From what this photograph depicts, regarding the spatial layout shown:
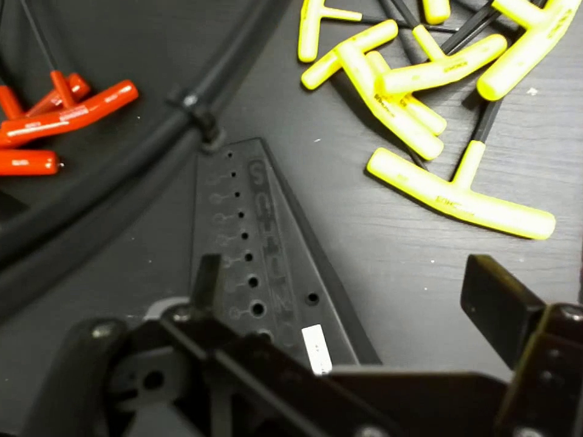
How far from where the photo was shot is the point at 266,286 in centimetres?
31.3

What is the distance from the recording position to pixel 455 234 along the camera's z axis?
340 millimetres

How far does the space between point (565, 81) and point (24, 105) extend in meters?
0.432

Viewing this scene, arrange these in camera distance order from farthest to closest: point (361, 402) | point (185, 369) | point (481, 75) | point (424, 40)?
point (481, 75) → point (424, 40) → point (185, 369) → point (361, 402)

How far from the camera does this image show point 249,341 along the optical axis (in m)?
0.097

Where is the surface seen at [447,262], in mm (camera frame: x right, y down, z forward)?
(114, 33, 339)

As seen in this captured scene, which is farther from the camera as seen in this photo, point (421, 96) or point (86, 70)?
point (86, 70)

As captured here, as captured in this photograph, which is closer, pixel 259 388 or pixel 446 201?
pixel 259 388

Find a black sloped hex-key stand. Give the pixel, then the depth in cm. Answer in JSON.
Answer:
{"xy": [260, 243], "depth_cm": 32.1}

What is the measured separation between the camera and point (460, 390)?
9.4cm

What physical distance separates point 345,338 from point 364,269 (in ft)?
0.203

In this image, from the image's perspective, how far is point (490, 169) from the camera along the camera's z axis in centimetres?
34.1

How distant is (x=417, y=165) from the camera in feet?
1.129

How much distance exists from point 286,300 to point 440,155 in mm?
158

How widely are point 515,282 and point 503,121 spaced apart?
0.239 metres

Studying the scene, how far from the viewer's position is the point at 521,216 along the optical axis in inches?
12.62

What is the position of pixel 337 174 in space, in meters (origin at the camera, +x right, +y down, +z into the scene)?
(0.035, -0.034, 0.348)

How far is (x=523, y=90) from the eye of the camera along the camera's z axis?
1.123 ft
